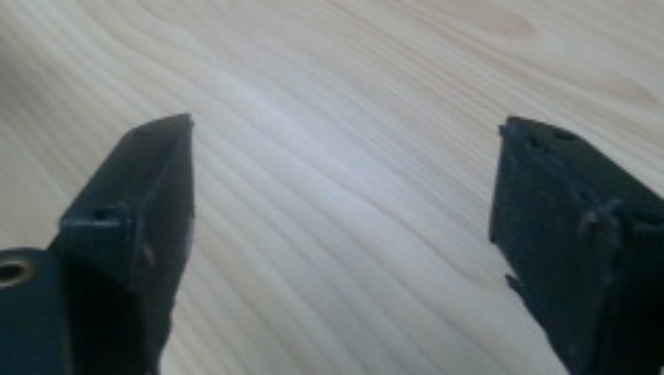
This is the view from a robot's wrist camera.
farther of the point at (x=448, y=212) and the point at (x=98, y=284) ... The point at (x=448, y=212).
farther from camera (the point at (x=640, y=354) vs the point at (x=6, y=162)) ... The point at (x=6, y=162).
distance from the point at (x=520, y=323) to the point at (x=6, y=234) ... 0.165 m.
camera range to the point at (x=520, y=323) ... 0.181 m.
